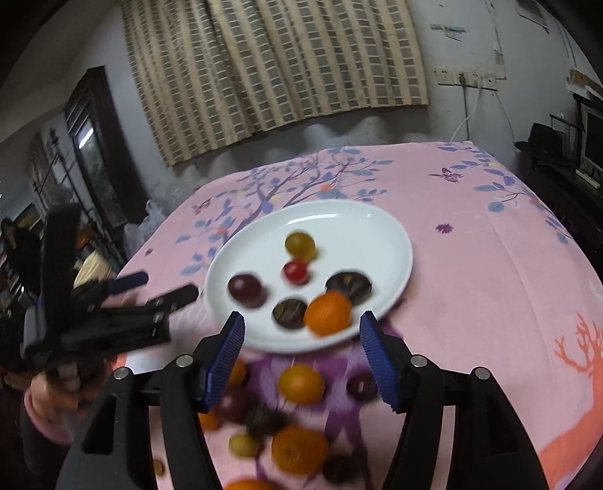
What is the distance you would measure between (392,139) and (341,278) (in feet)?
3.194

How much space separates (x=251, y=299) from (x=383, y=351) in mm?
191

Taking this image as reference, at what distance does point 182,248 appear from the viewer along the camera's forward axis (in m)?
0.445

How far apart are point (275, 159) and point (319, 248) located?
0.946 metres

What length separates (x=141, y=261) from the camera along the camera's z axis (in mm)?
458

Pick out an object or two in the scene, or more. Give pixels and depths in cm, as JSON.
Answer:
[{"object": "round white ceramic plate", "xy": [392, 241], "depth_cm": 27.1}]

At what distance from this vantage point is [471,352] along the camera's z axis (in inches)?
5.96

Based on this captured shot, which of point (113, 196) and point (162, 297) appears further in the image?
point (113, 196)

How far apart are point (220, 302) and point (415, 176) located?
42.4cm

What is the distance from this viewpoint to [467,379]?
61mm

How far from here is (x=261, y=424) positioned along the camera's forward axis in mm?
139

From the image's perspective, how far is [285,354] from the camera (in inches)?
8.38

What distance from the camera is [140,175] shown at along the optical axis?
4.345 ft

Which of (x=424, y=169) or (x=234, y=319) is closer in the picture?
(x=234, y=319)

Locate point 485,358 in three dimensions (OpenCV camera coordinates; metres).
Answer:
(0.159, 0.088, 0.141)

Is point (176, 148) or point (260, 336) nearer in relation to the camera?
point (260, 336)

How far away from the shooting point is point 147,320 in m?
0.121

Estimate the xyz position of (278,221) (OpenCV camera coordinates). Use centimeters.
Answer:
(-4.0, -5.8, 37.4)
